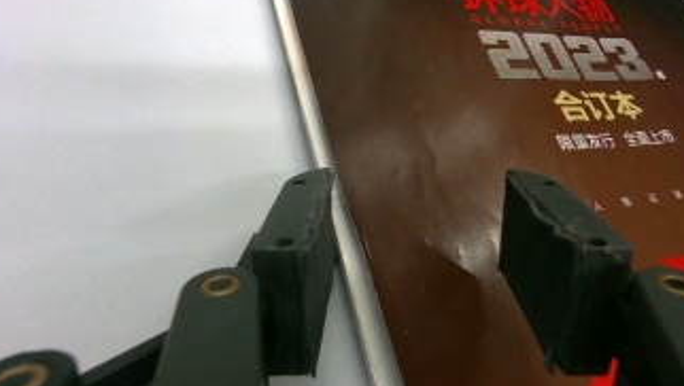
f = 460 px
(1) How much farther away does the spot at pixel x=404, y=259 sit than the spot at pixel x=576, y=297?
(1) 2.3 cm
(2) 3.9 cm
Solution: (2) 3.9 cm
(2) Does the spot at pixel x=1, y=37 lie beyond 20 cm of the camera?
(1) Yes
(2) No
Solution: (2) No
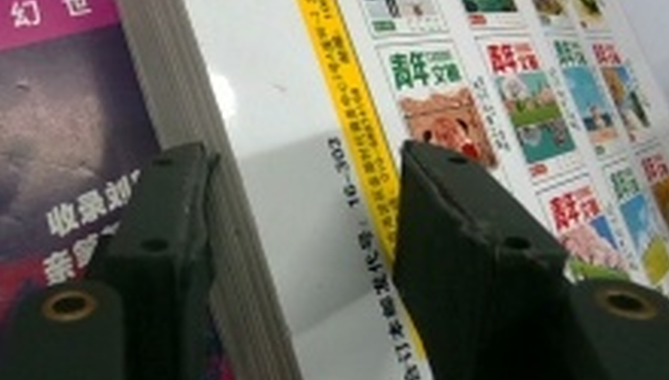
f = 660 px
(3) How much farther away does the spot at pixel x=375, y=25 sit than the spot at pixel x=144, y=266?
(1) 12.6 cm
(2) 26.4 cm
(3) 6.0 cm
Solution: (3) 6.0 cm
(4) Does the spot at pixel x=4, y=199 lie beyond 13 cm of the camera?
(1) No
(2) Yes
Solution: (1) No
